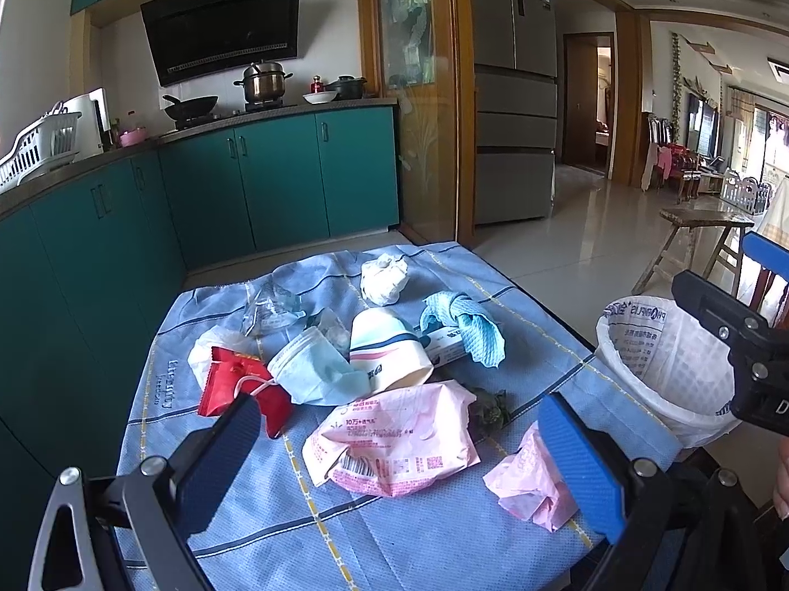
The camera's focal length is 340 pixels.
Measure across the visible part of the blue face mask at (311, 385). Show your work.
Physical size ≈ 5.7 cm
Endpoints: (294, 403), (341, 355)
Size in the image = √((341 - 294)² + (403 - 355)²) = 67 px
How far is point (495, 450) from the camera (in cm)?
26.6
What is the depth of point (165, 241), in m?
1.359
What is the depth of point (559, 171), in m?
3.762
